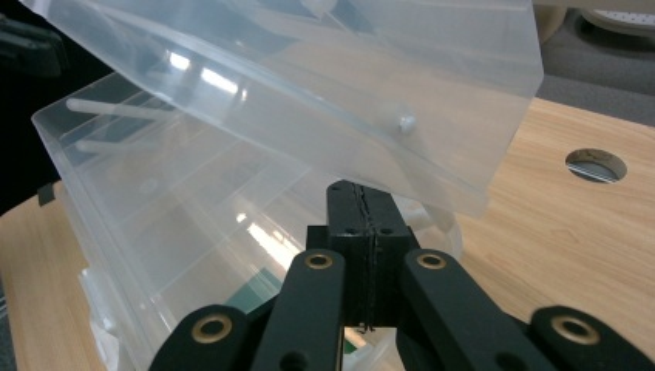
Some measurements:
**Question:** Point (x=593, y=93) nearer to the lens than point (x=632, y=159)? Return a boolean.
**Answer:** False

**Question:** Point (x=476, y=224) nearer to the lens than point (x=538, y=282)? Return a boolean.
**Answer:** False

**Question:** Point (x=595, y=70) nearer to the lens than point (x=487, y=289)? Return a boolean.
**Answer:** False

